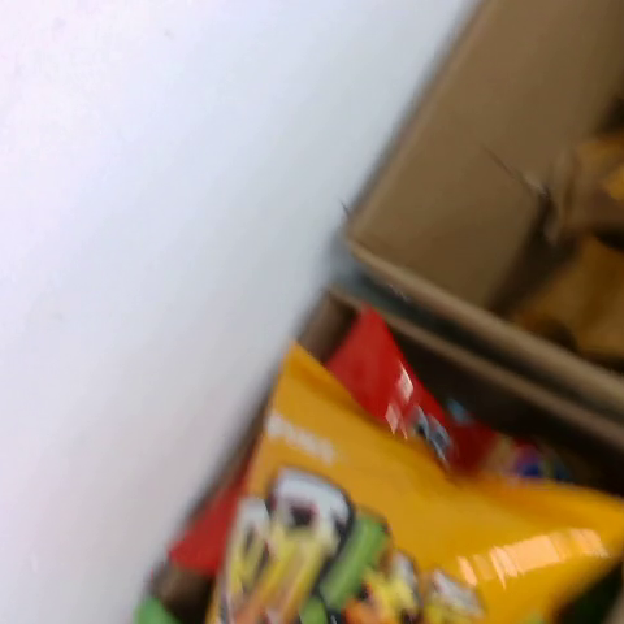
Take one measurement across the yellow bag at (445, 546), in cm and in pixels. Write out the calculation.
Real size ≈ 15.4 cm
Endpoints: (247, 483), (580, 590)
Apparent size = √((580 - 247)² + (590 - 483)²) = 350 px
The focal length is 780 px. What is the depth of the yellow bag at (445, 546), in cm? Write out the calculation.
Depth = focal length × real size / apparent size = 780 × 15.4 / 350 = 34.3 cm
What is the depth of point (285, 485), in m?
0.354
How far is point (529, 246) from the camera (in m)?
0.522
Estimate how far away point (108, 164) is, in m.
0.322
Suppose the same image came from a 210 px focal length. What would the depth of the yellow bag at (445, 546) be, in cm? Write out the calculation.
Depth = focal length × real size / apparent size = 210 × 15.4 / 350 = 9.2 cm
